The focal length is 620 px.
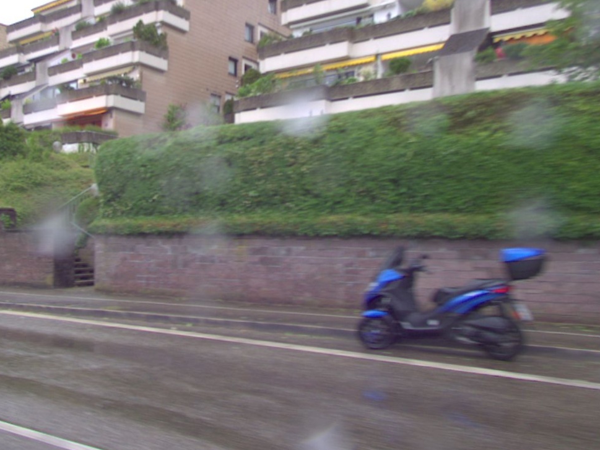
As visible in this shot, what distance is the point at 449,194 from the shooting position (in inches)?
433

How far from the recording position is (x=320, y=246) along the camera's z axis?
11.9 metres

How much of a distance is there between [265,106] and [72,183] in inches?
369

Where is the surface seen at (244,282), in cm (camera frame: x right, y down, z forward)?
(-116, 115, 1257)

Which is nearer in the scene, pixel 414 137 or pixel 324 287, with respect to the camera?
pixel 414 137

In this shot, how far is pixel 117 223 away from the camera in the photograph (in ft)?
45.7

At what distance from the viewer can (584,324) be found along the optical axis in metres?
9.76

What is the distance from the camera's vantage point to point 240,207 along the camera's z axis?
41.7 ft

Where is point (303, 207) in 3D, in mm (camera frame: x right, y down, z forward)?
(26, -329, 12139)

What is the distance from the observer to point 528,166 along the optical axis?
10316 mm

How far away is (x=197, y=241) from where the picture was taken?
513 inches

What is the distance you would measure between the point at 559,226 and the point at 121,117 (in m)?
26.9

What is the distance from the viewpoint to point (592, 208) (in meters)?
10.1

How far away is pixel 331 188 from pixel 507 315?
5046mm

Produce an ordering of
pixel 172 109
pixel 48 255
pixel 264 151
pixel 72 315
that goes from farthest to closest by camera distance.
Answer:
pixel 172 109 → pixel 48 255 → pixel 264 151 → pixel 72 315

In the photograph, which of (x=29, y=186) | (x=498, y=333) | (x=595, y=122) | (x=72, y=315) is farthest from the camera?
(x=29, y=186)

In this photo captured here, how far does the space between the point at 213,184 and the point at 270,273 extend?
2.25 metres

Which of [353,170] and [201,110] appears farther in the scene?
[201,110]

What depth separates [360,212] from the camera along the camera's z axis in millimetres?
11584

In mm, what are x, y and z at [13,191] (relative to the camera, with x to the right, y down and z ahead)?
(-8943, -1019, 18208)

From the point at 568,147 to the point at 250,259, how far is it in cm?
586

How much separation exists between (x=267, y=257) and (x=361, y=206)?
83.6 inches

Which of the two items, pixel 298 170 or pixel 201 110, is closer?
pixel 298 170
